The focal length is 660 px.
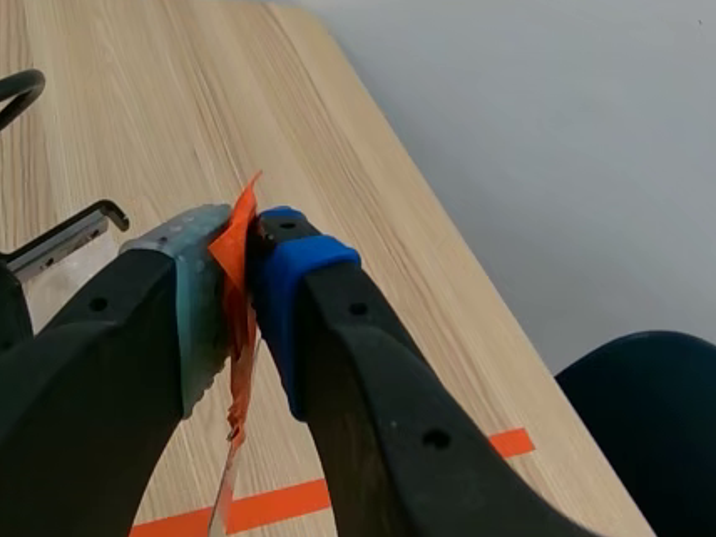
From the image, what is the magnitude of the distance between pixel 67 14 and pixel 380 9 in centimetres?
41.1

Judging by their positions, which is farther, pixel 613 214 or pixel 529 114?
pixel 613 214

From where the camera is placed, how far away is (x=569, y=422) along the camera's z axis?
589 millimetres

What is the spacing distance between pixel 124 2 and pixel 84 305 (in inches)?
31.02

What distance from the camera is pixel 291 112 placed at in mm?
734

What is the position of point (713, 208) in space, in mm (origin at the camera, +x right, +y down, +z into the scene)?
(530, -92, 1007)

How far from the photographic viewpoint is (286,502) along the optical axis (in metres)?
0.45

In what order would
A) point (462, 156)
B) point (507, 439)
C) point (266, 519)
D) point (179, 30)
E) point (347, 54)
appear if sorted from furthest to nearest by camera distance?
point (462, 156), point (347, 54), point (179, 30), point (507, 439), point (266, 519)

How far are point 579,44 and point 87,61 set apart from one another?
0.62 meters

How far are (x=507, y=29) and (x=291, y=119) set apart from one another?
349 millimetres

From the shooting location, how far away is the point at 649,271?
111.4cm

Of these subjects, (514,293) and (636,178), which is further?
(514,293)

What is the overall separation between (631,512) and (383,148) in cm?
43.3

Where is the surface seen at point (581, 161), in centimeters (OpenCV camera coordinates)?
(33.2, -16.1, 99.3)

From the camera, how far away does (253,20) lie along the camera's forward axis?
0.83 m

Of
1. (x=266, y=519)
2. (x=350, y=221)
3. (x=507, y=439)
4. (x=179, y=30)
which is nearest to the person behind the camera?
(x=266, y=519)

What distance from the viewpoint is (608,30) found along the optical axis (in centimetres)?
85.3

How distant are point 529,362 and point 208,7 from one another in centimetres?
58.6

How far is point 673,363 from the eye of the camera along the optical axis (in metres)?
0.61

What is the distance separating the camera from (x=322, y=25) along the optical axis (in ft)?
2.93

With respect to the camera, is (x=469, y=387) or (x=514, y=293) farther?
(x=514, y=293)

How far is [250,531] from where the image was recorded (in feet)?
1.40

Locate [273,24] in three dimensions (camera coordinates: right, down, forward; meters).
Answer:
(-0.113, -0.327, 0.848)
